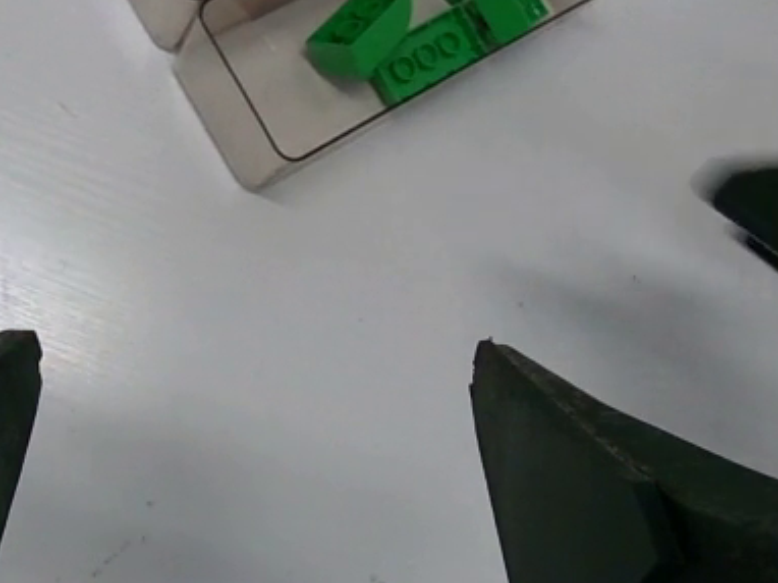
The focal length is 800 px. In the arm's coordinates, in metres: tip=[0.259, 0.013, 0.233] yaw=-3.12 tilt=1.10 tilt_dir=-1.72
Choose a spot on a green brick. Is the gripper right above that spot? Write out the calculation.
Green brick: pixel (442, 45)
Spot straight below the gripper: (107, 390)
Offset right in the picture: about 0.159 m
Offset up in the picture: about 0.180 m
Picture right, in the arm's axes = (cos(yaw), sin(yaw)) = (cos(-3.12), sin(-3.12)) = (-1.000, -0.022)
Picture up, in the arm's axes = (-sin(yaw), cos(yaw)) = (0.022, -1.000)
Move = offset right * picture right + offset up * picture up = 0.159 * (-1.000, -0.022) + 0.180 * (0.022, -1.000) = (-0.155, -0.183) m
Goal = tip + move = (0.259, 0.013) + (-0.155, -0.183) = (0.104, -0.170) m
Distance to move = sqrt((-0.155)^2 + (-0.183)^2) = 0.240 m
Lined up (within 0.02 m)? 0.240 >= 0.02, so no
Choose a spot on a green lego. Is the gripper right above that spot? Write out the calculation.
Green lego: pixel (353, 43)
Spot straight below the gripper: (107, 390)
Offset right in the picture: about 0.100 m
Offset up in the picture: about 0.162 m
Picture right, in the arm's axes = (cos(yaw), sin(yaw)) = (cos(-3.12), sin(-3.12)) = (-1.000, -0.022)
Picture up, in the arm's axes = (-sin(yaw), cos(yaw)) = (0.022, -1.000)
Move = offset right * picture right + offset up * picture up = 0.100 * (-1.000, -0.022) + 0.162 * (0.022, -1.000) = (-0.096, -0.164) m
Goal = tip + move = (0.259, 0.013) + (-0.096, -0.164) = (0.163, -0.151) m
Distance to move = sqrt((-0.096)^2 + (-0.164)^2) = 0.190 m
Lined up (within 0.02 m)? 0.190 >= 0.02, so no
